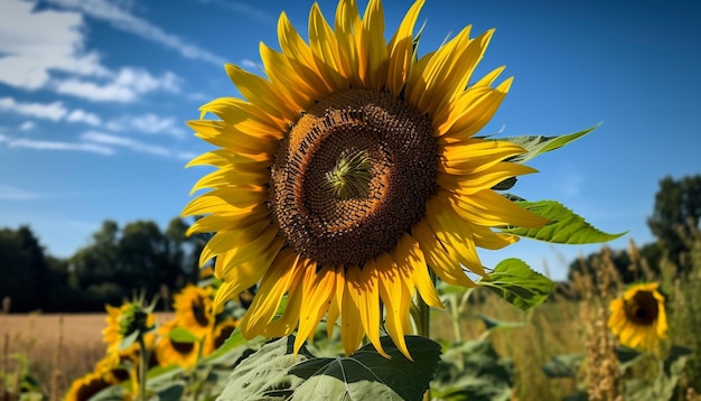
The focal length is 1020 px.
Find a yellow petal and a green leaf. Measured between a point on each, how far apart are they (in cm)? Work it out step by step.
Yellow petal: pixel (394, 304), depth ≈ 77.7 cm
Green leaf: pixel (560, 225), depth ≈ 80.0 cm
Offset in the image plane ≈ 14.3 cm
Depth offset = 80.0 − 77.7 = 2.3 cm
Straight-line distance = √(offset in the image plane² + depth offset²) = √(14.3² + 2.3²) = 14.5 cm
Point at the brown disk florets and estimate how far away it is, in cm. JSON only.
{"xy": [353, 177], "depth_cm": 84.9}
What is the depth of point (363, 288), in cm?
80.9
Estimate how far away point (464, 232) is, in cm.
76.6
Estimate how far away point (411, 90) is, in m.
0.821
